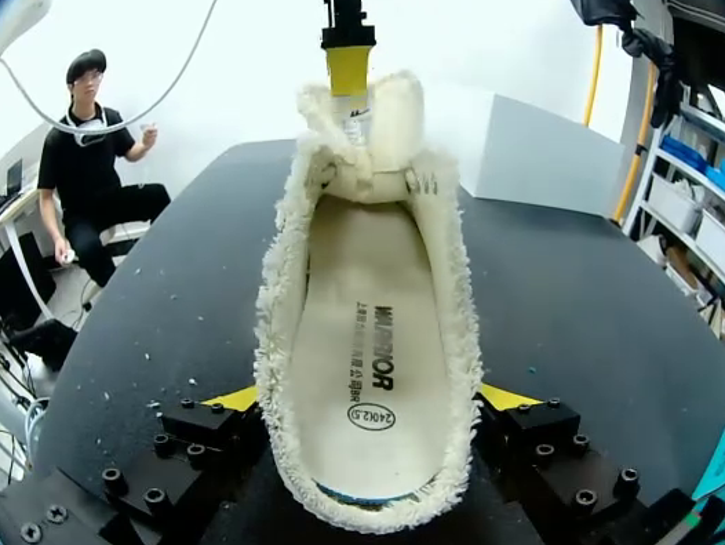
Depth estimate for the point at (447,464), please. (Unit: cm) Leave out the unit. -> 8
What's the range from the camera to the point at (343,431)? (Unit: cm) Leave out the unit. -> 9
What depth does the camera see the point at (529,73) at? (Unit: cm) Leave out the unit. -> 113
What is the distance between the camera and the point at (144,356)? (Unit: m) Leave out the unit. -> 0.13
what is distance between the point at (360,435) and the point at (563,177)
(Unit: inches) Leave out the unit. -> 17
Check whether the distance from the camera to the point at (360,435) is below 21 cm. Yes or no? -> yes
